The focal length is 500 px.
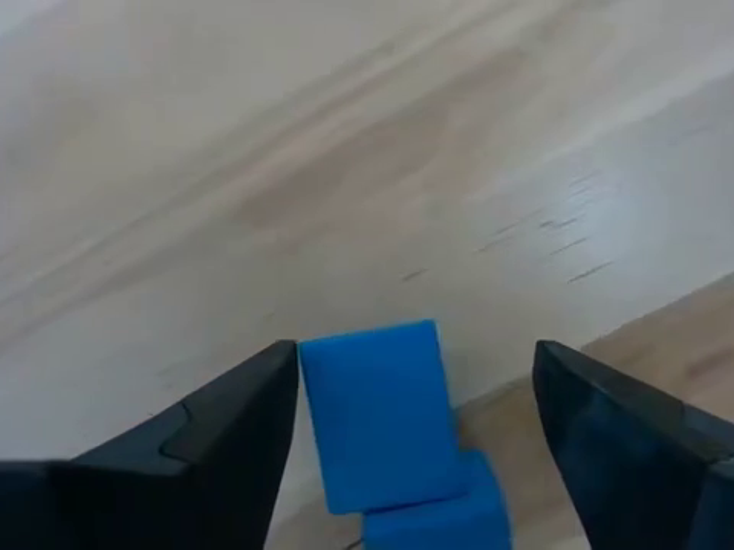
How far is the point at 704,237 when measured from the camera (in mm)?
117

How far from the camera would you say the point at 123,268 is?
125 millimetres

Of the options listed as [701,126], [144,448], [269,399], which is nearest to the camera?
[144,448]

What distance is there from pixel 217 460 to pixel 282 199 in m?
0.071

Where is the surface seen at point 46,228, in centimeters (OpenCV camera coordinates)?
(-8.0, -1.2, 12.5)

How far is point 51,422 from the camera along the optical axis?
0.423 ft

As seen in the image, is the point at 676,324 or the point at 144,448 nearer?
the point at 144,448

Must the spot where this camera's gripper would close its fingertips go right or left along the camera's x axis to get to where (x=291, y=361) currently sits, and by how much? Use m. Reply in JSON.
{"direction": "left", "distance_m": 0.027}

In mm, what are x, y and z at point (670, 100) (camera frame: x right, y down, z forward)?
(72, -41, 115)

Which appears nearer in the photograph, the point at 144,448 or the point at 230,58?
the point at 144,448

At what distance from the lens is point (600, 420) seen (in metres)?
0.080

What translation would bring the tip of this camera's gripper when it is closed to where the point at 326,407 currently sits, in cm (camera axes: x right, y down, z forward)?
(-2.1, 0.7, -0.6)

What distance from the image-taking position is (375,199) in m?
0.120

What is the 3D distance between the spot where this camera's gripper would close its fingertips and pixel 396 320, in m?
0.017

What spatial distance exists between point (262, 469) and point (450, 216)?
0.071m

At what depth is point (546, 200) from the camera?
11.9 centimetres

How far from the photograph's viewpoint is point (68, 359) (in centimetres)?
12.7

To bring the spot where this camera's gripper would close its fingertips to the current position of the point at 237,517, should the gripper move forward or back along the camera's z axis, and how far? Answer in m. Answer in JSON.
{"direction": "back", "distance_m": 0.037}

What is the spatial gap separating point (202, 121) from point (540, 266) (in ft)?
0.293

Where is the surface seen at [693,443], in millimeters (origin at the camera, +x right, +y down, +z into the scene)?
(42, 22, 62)

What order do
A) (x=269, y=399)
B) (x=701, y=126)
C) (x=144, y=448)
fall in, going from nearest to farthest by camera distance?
(x=144, y=448), (x=269, y=399), (x=701, y=126)

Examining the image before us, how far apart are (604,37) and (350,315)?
0.089 m

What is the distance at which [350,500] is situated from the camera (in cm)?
10.3

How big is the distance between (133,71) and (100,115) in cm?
1.4

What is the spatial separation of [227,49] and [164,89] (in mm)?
18

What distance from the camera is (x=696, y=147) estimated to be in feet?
0.380

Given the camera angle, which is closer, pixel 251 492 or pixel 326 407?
pixel 251 492
